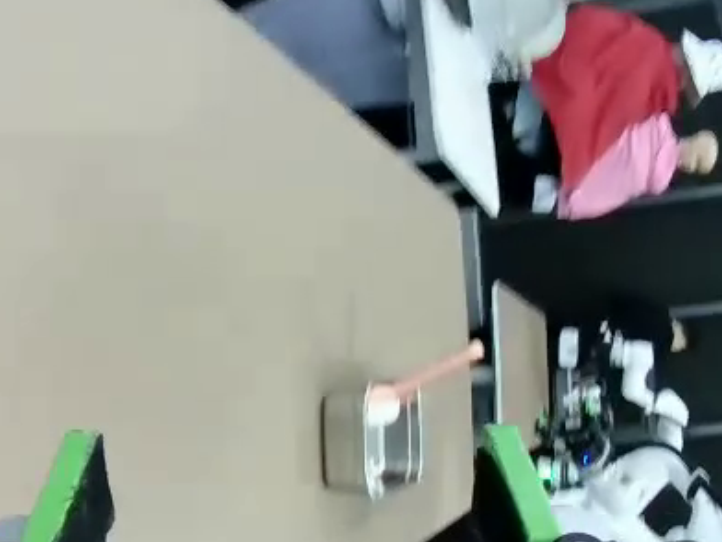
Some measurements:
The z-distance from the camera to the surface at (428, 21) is 1.39 meters.
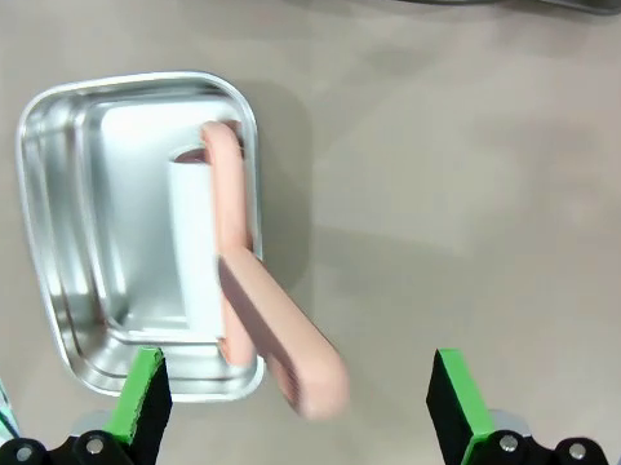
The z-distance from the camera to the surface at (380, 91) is 0.26 meters.
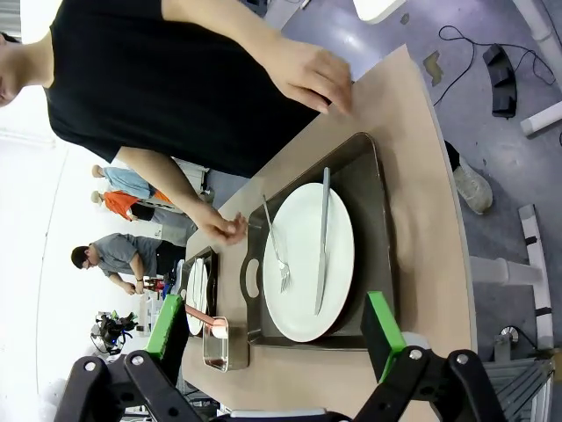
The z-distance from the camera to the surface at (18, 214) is 3.99 meters.
